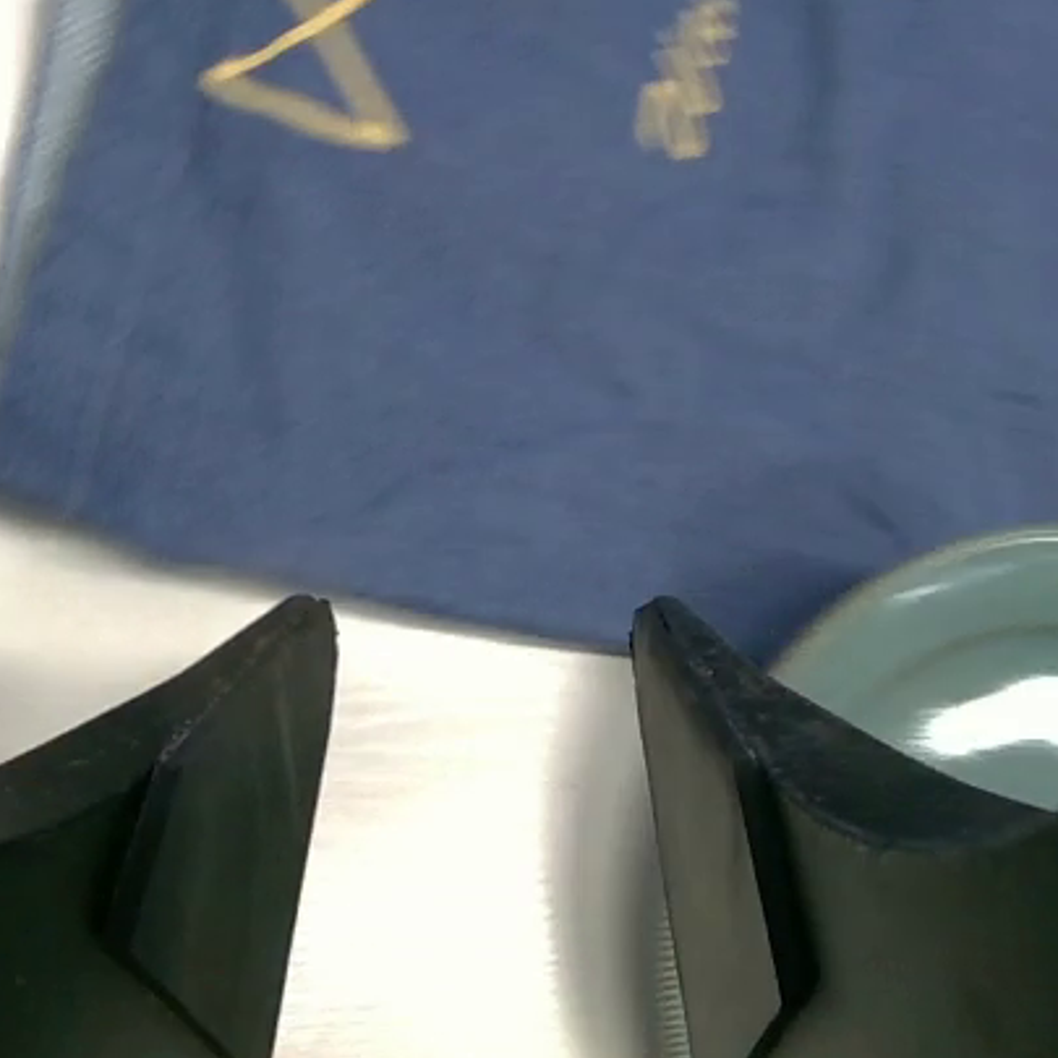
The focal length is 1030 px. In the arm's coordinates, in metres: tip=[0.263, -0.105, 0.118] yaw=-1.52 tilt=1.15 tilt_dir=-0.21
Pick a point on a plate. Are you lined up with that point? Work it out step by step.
Plate: pixel (1041, 675)
Where the gripper would land if lowered vertically: (272, 646)
Offset right in the image ≈ 0.209 m
Offset up in the image ≈ -0.007 m
Image right, in the arm's axes = (cos(yaw), sin(yaw)) = (cos(-1.52), sin(-1.52)) = (0.051, -0.999)
Image up, in the arm's axes = (-sin(yaw), cos(yaw)) = (0.999, 0.051)
Move = offset right * image right + offset up * image up = 0.209 * (0.051, -0.999) + (-0.007) * (0.999, 0.051) = (0.004, -0.209) m
Goal = tip + move = (0.263, -0.105) + (0.004, -0.209) = (0.267, -0.314) m
Distance to move = sqrt(0.004^2 + (-0.209)^2) = 0.209 m
Lined up (within 0.02 m)? 0.209 >= 0.02, so no
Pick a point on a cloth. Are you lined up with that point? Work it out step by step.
Cloth: pixel (649, 205)
Where the gripper would land if lowered vertically: (272, 646)
Offset right in the image ≈ 0.101 m
Offset up in the image ≈ 0.129 m
Image right, in the arm's axes = (cos(yaw), sin(yaw)) = (cos(-1.52), sin(-1.52)) = (0.051, -0.999)
Image up, in the arm's axes = (-sin(yaw), cos(yaw)) = (0.999, 0.051)
Move = offset right * image right + offset up * image up = 0.101 * (0.051, -0.999) + 0.129 * (0.999, 0.051) = (0.134, -0.094) m
Goal = tip + move = (0.263, -0.105) + (0.134, -0.094) = (0.397, -0.199) m
Distance to move = sqrt(0.134^2 + (-0.094)^2) = 0.164 m
Lined up (within 0.02 m)? 0.164 >= 0.02, so no
